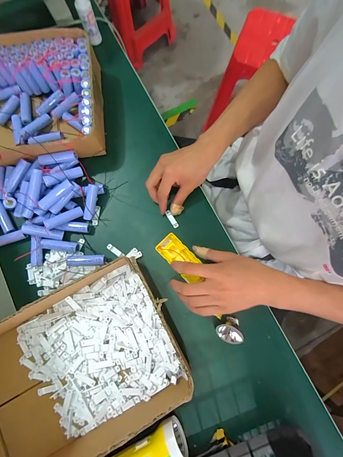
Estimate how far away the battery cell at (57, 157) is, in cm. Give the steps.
Edges: (37, 160), (77, 157)
True span ≈ 7.2 cm
Span in the image = √((77 − 37)² + (160 − 157)²) = 40 px
Focal length ≈ 230 px
Depth = focal length × true span / span in the image = 230 × 7.2 / 40 = 41.4 cm
